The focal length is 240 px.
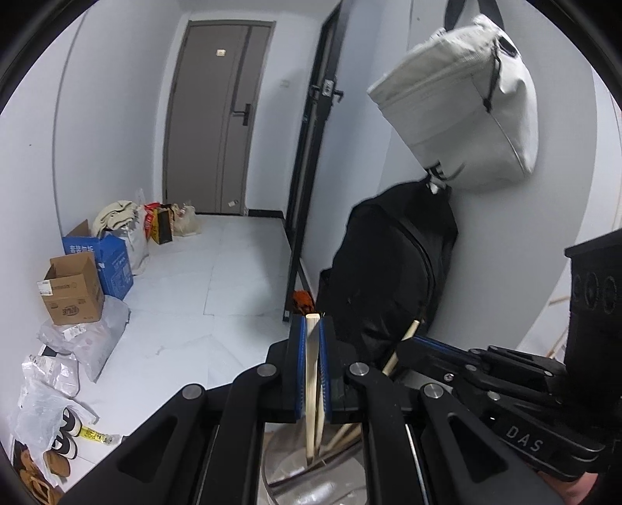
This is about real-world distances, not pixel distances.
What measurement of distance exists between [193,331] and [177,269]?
528 millimetres

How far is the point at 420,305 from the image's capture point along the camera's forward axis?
31.6 centimetres

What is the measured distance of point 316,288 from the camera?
117.6cm

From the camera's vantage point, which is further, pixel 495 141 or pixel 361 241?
pixel 361 241

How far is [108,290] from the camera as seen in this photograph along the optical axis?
794mm

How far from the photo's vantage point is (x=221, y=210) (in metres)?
2.182

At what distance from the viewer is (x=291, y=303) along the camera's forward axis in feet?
3.466

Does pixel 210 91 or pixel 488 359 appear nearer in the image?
pixel 488 359

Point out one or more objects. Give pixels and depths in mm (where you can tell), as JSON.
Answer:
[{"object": "hanging pale bag", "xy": [463, 113], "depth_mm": 177}, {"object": "black backpack", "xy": [389, 272], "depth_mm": 341}, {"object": "grey door", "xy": [222, 117], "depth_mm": 1717}, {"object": "pale wooden chopstick", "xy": [312, 373], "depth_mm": 114}, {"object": "grey utensil holder", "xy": [286, 455]}]

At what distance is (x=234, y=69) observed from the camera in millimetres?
1495

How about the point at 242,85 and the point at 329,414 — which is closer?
the point at 329,414

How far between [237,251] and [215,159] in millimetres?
995

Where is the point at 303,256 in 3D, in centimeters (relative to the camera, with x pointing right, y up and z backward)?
(-4.1, 4.9, -141.0)

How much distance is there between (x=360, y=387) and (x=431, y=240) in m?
0.309

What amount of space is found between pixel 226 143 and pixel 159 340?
1.749m

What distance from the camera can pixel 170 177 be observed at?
188.2 cm

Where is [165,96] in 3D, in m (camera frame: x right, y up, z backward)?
(-1.275, 1.477, -1.417)

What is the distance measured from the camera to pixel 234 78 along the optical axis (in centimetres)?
154.0
